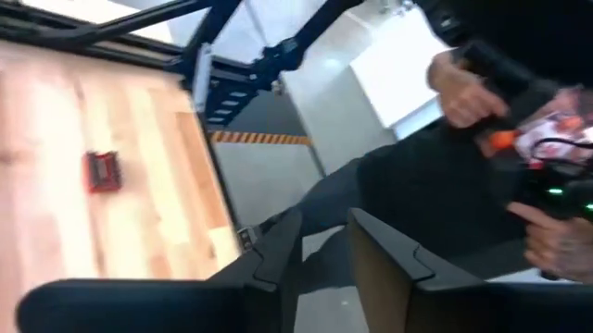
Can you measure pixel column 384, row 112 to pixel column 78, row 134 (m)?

~3.26 m.

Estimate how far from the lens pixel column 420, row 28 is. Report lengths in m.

~3.13 m.

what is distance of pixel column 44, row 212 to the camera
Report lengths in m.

~0.42 m.

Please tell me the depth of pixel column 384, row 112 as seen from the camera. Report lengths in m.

~3.41 m.

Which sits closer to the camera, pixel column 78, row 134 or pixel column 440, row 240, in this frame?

Pixel column 78, row 134.

